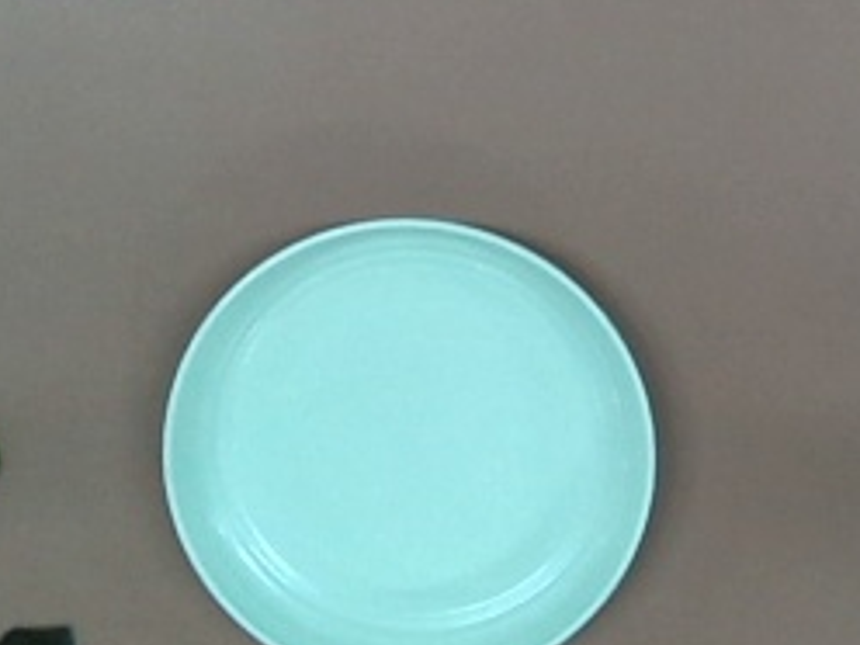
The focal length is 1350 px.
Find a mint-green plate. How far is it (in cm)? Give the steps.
Pixel: (407, 417)
Edge pixels: (164, 454), (653, 454)
Span in pixels = 653 - 164 = 489 px
True span ≈ 19.8 cm
Depth = focal length × true span / span in pixels = 1350 × 19.8 / 489 = 54.7 cm
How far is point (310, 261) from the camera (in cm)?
54.0
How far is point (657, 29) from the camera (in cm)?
54.3
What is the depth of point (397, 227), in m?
0.53
